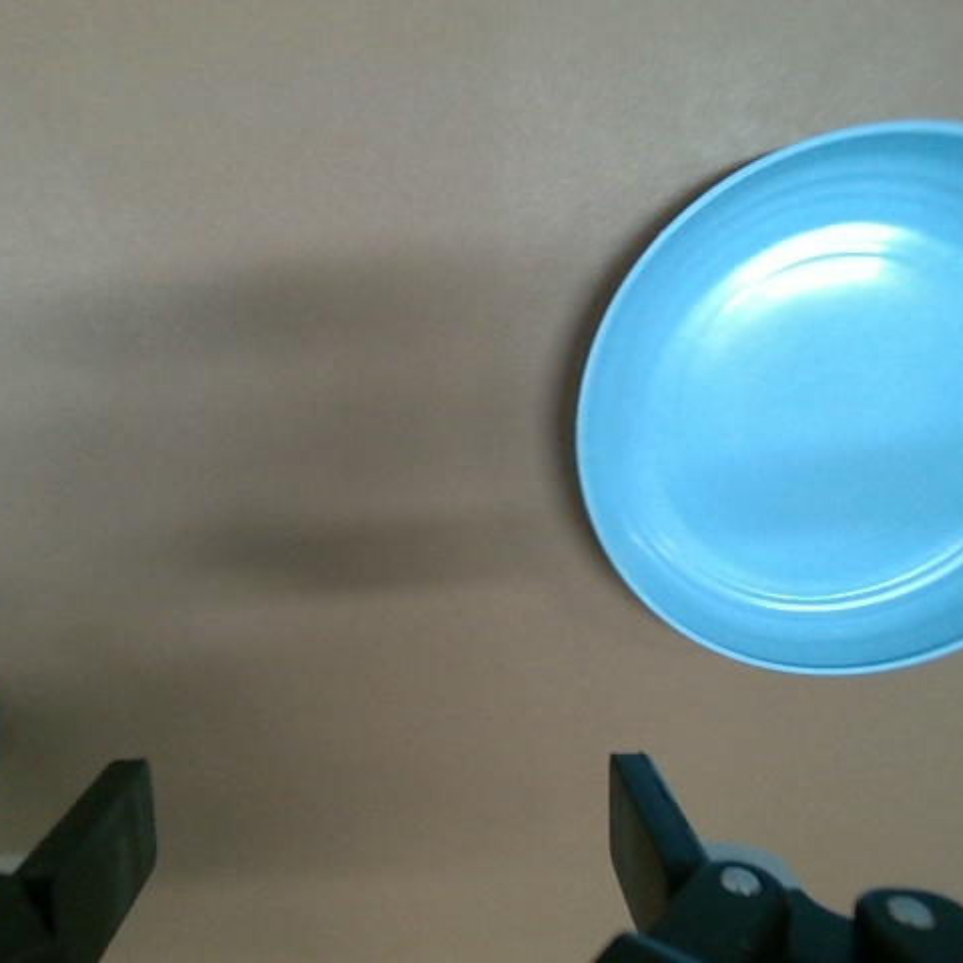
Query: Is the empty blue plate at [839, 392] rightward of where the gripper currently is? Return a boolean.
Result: true
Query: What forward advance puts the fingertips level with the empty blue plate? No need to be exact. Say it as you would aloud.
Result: thirteen centimetres
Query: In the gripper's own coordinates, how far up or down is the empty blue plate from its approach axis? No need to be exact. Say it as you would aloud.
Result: eight centimetres up
